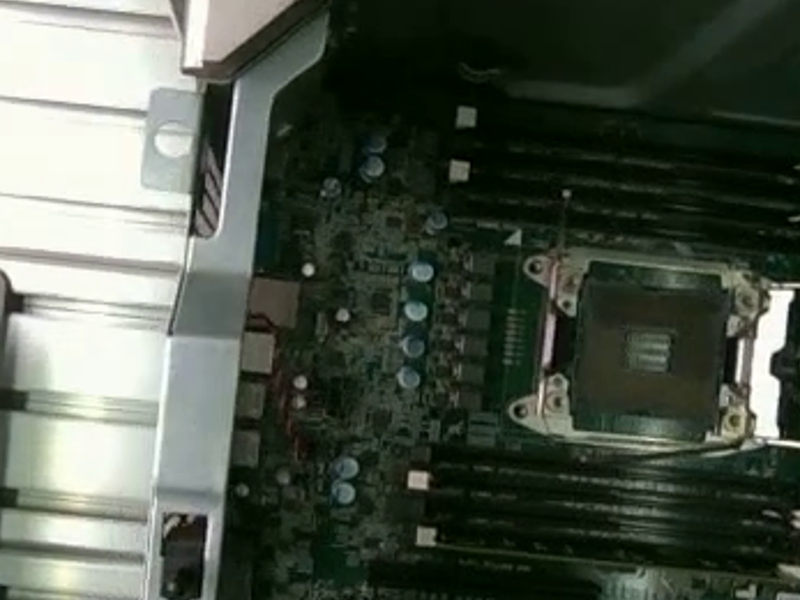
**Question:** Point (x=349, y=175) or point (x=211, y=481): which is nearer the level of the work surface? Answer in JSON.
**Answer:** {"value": "point (x=349, y=175)"}

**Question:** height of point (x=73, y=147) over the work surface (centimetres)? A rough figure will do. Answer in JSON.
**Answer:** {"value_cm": 0}

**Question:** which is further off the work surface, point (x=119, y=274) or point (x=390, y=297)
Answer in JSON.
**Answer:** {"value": "point (x=390, y=297)"}

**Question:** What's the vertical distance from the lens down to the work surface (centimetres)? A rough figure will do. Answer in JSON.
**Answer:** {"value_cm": 37}

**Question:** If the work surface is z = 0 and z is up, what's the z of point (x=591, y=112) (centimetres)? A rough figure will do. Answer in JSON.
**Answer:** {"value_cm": 2}

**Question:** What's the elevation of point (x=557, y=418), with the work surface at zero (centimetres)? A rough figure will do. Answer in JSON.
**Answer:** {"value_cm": 2}

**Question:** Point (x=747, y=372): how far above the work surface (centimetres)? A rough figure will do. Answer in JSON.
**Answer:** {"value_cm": 3}

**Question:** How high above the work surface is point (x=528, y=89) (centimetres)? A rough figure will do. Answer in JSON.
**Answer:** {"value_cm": 3}

